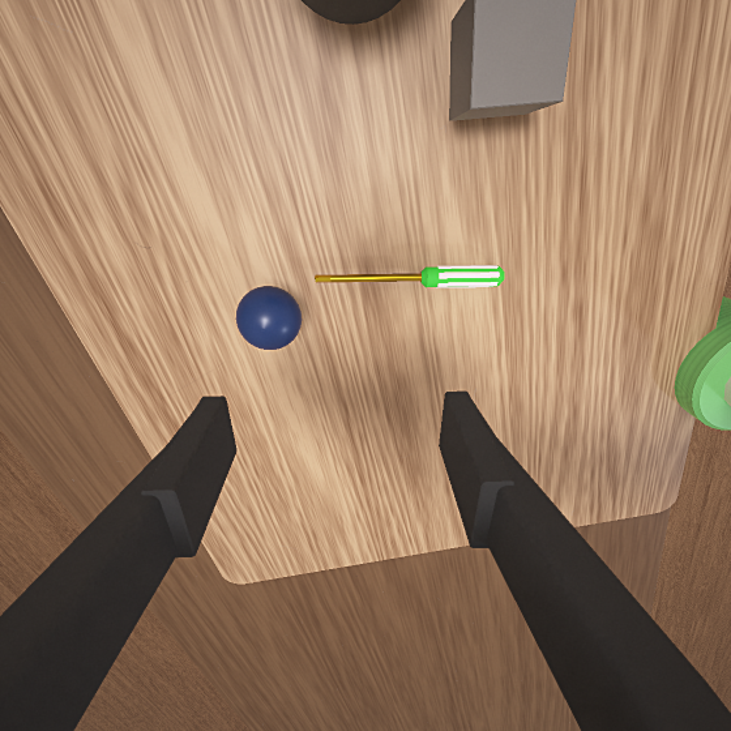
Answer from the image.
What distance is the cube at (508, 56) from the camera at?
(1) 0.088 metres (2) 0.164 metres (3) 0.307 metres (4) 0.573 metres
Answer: 2
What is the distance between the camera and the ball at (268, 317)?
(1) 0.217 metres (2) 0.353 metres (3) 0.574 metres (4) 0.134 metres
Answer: 1
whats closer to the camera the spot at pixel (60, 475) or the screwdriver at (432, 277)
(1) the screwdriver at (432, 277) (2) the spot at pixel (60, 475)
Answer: 1
